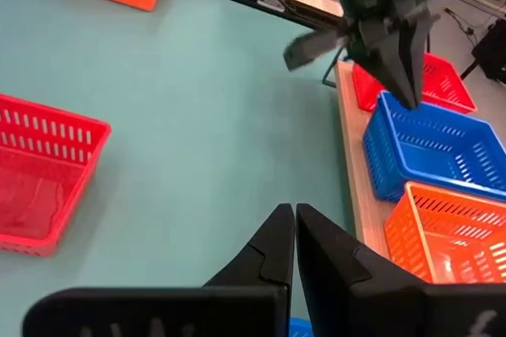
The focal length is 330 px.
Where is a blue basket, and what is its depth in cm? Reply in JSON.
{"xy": [434, 147], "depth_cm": 40.3}
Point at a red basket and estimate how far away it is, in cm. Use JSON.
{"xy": [29, 145], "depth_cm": 27.2}
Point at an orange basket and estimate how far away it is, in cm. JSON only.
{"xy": [464, 238], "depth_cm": 33.3}
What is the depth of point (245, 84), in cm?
43.4
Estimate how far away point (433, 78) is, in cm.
45.4
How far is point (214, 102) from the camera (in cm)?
39.4
